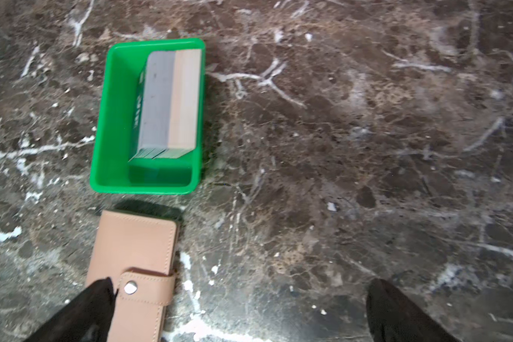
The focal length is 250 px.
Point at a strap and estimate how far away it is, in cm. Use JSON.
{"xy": [154, 287], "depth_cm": 21.4}
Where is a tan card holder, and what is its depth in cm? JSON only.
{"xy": [136, 239], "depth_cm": 22.6}
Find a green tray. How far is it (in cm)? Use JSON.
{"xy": [118, 175], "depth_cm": 24.3}
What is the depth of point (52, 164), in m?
0.272
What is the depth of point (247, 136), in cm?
24.7
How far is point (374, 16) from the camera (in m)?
0.251
